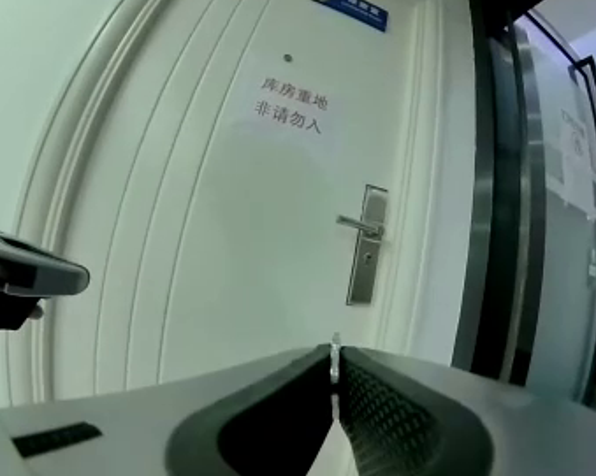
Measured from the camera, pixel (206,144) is 632 mm away.
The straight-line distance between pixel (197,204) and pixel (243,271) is 193 mm.
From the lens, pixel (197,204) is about 624 mm away.
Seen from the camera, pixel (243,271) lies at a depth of 642 mm.
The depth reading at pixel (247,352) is 634 mm.
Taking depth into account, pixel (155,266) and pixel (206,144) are 315 mm apart.
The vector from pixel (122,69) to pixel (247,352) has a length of 796 mm.
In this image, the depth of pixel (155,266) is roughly 600 mm.
